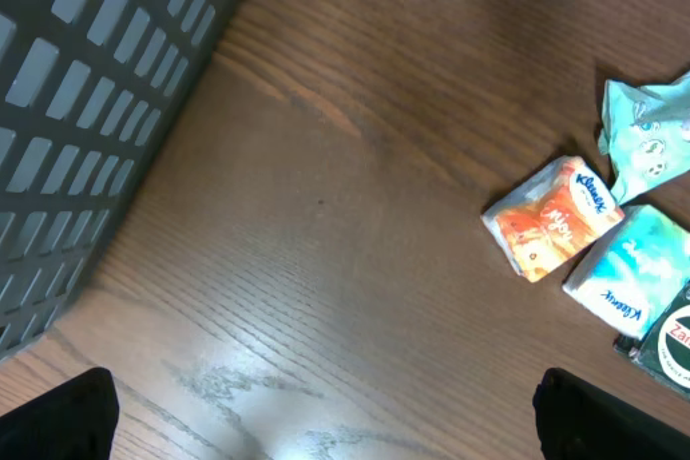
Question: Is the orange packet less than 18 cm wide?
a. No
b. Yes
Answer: b

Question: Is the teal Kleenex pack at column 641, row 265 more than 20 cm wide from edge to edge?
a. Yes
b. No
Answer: b

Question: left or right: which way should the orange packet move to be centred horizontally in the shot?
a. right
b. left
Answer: b

